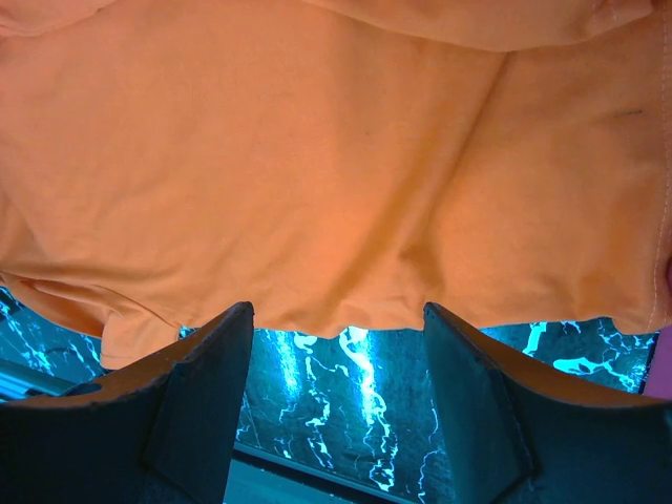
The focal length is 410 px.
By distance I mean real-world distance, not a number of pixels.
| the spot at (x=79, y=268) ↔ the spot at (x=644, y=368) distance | 44 centimetres |
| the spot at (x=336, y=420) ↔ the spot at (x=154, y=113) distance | 28 centimetres |
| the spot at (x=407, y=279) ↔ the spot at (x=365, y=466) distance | 23 centimetres |
